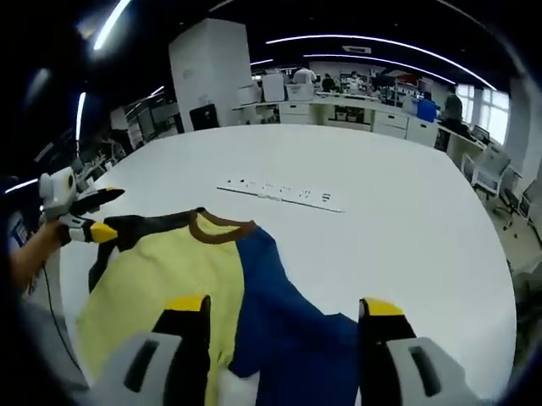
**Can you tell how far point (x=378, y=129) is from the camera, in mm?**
Around 1620 mm.

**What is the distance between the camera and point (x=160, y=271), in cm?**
22.9 cm from the camera.

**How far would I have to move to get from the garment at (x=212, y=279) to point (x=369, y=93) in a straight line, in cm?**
Just about 596.1 cm.

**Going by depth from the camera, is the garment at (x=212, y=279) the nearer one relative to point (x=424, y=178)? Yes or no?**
Yes

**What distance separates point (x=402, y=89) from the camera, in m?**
Depth: 3.202 m.

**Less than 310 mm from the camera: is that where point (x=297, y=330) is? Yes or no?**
Yes

